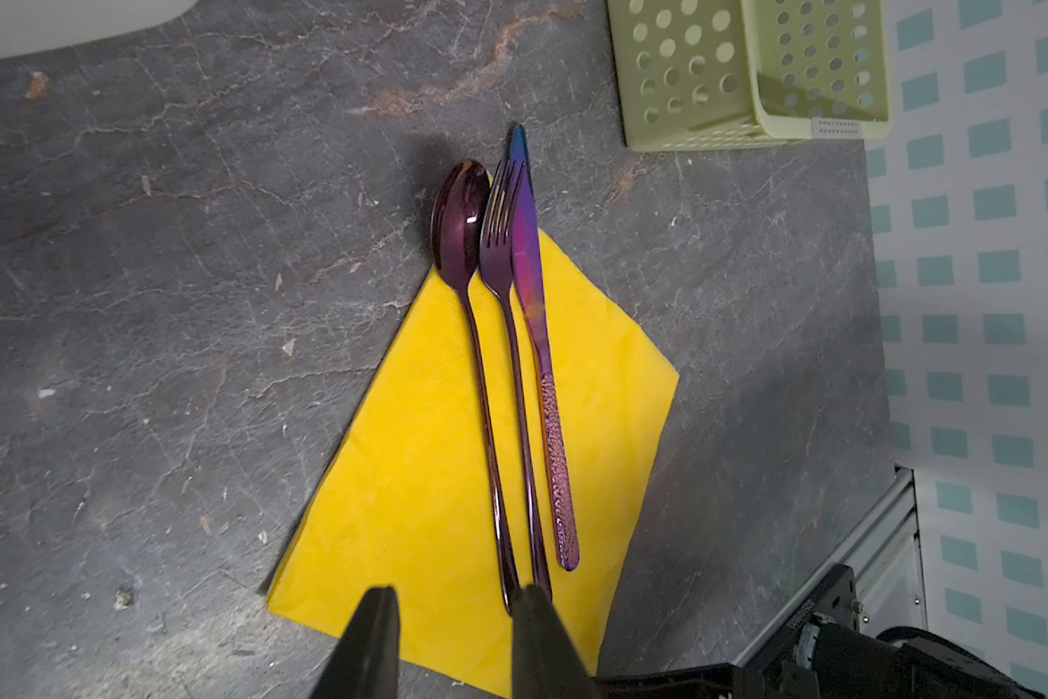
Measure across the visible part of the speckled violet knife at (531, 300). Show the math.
Actual size ≈ 21.6 cm
Edge pixels: (511, 136), (566, 571)
Apparent size = √((566 - 511)² + (571 - 136)²) = 438 px
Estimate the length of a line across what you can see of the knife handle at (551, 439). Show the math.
Actual size ≈ 10.9 cm
Edge pixels: (540, 358), (570, 570)
Apparent size = √((570 - 540)² + (570 - 358)²) = 214 px
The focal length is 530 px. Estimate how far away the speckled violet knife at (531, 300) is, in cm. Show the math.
Distance = focal length · actual size / apparent size = 530 · 21.6 / 438 = 26.1 cm
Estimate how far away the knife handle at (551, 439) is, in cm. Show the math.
Distance = focal length · actual size / apparent size = 530 · 10.9 / 214 = 27.0 cm
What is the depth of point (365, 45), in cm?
23.4
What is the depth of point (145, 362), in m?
0.183
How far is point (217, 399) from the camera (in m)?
0.195
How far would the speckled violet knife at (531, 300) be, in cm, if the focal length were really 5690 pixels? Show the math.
Distance = focal length · actual size / apparent size = 5690 · 21.6 / 438 = 280.6 cm
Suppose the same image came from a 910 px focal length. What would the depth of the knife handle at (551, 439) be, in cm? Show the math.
Distance = focal length · actual size / apparent size = 910 · 10.9 / 214 = 46.4 cm
